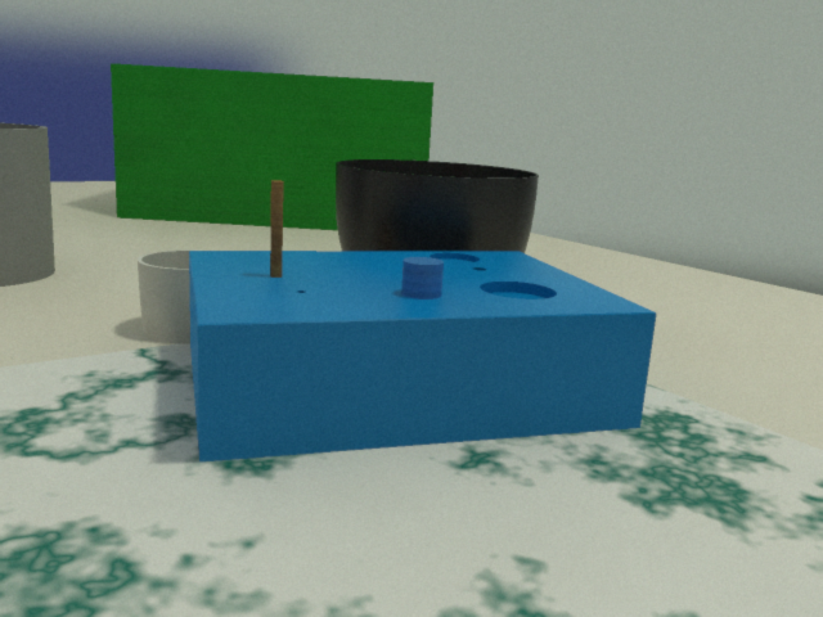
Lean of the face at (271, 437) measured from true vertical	0°
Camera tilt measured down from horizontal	15°
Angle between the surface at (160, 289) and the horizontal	88°
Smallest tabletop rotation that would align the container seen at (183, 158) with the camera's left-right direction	0°
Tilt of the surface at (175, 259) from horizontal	89°
